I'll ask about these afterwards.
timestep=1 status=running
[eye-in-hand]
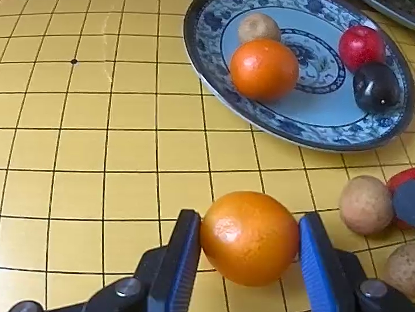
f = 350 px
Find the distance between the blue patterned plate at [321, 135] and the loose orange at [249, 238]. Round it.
around 8 cm

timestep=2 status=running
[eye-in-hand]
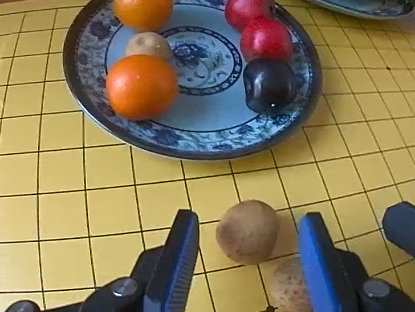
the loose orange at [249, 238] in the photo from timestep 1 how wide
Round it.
around 3 cm

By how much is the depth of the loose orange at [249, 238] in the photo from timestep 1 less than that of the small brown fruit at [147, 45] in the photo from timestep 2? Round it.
6 cm

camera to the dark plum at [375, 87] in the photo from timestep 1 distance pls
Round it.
around 18 cm

